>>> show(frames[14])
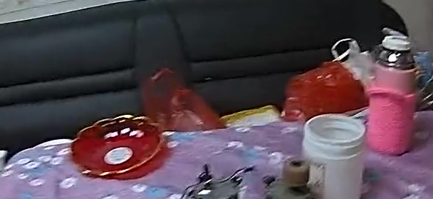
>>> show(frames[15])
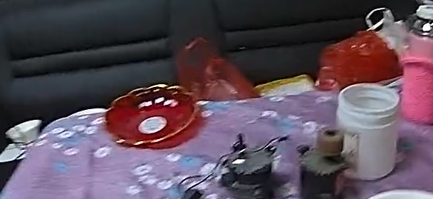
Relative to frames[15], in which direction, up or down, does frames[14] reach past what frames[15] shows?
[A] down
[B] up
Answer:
B
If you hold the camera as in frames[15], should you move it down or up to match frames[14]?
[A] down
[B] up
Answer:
B
